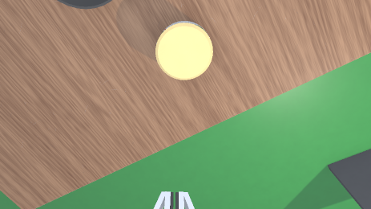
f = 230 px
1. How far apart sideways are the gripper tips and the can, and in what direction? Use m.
Looks like 0.009 meters to the right.
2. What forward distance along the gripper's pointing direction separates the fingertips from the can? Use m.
0.261 meters from the fingertips.
